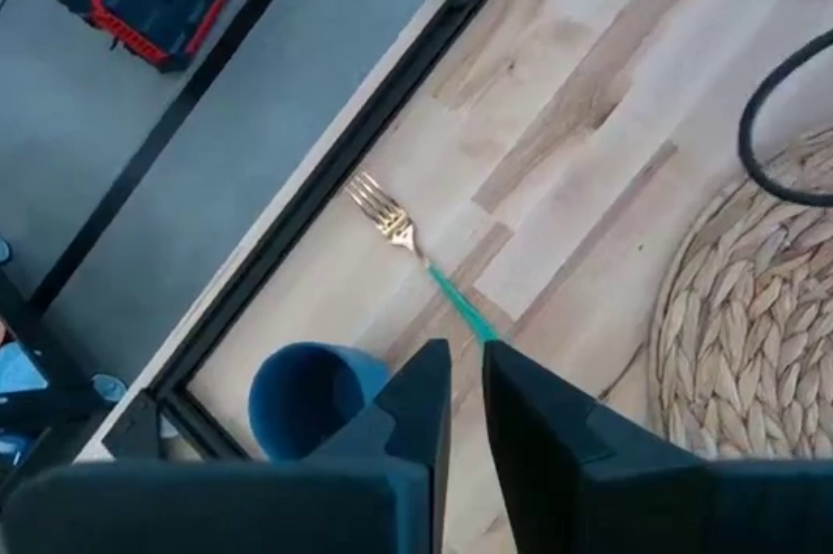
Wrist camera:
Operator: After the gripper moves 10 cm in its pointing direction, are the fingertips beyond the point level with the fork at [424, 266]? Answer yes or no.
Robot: No.
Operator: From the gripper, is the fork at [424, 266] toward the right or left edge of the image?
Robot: Left.
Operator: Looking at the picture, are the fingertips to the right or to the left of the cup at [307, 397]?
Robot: Right.
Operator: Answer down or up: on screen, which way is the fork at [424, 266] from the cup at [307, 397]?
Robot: Up.
